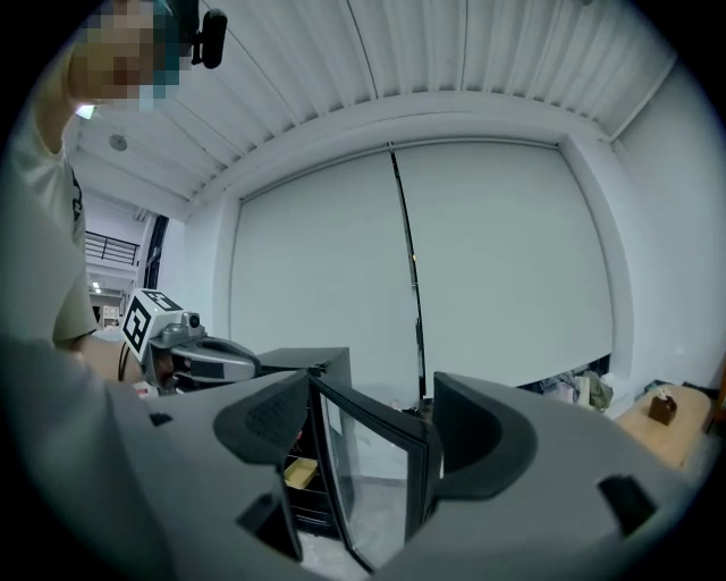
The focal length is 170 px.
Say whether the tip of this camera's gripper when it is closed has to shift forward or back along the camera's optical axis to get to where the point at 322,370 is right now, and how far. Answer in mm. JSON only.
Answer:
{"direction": "forward", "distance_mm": 376}

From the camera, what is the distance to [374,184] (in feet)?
4.150

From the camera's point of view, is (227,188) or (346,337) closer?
(346,337)

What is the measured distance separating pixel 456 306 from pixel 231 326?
6.646 feet

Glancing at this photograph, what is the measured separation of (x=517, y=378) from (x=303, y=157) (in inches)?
97.08

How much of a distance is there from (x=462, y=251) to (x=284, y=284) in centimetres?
138.1

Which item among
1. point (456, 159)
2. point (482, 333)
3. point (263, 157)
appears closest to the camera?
point (482, 333)

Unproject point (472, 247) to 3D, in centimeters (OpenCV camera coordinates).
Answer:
(69.9, -28.2, 102.3)

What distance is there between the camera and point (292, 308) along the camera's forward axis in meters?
1.314

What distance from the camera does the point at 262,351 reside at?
134.8 centimetres

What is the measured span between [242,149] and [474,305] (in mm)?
2591

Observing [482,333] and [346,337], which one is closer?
[482,333]

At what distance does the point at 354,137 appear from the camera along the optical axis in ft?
3.825

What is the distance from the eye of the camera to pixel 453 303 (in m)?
1.019

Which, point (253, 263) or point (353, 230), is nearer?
point (353, 230)

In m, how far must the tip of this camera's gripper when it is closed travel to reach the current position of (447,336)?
1.059

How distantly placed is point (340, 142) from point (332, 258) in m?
1.034

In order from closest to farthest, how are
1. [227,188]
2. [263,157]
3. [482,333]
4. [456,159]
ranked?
[482,333]
[456,159]
[263,157]
[227,188]

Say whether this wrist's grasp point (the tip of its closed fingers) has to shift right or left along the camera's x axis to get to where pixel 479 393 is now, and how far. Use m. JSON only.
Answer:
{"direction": "right", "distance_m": 0.058}

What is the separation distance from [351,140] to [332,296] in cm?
133.4

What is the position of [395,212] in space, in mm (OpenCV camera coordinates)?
(206, -575, 1198)

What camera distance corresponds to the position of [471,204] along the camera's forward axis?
3.451 feet

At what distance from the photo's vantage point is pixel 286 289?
1.346 meters

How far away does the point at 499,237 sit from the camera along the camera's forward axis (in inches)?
38.67

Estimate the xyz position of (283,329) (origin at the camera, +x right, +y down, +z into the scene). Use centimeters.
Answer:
(-69.8, 32.6, 131.5)

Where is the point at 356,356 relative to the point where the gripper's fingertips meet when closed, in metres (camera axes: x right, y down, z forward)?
(-0.068, 0.412, 1.044)

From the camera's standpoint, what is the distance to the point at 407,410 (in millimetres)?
1007
